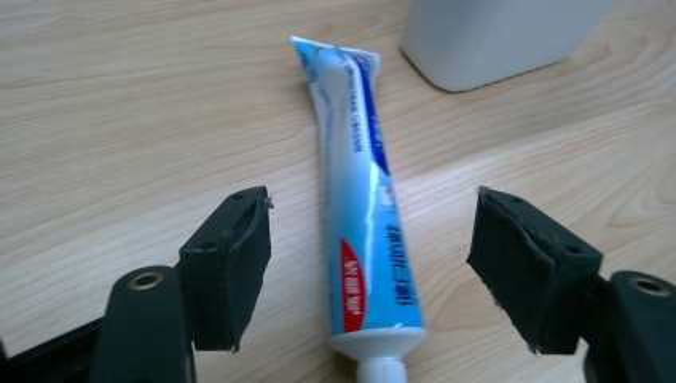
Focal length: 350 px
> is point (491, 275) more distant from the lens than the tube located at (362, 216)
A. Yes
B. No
B. No
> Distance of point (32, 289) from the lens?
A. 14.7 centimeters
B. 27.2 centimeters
A. 14.7 centimeters
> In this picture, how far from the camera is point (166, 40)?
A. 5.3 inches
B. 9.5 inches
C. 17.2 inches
B. 9.5 inches
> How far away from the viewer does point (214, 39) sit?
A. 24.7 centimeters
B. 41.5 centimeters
A. 24.7 centimeters
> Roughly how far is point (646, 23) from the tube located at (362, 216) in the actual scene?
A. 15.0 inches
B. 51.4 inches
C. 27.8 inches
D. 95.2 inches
A. 15.0 inches
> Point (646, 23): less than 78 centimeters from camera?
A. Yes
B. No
A. Yes
